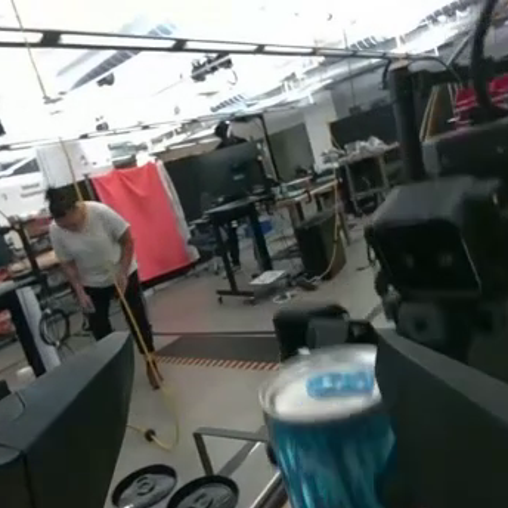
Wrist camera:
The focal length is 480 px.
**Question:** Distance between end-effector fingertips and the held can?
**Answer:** About 6.7 cm

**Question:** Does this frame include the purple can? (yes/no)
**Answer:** No

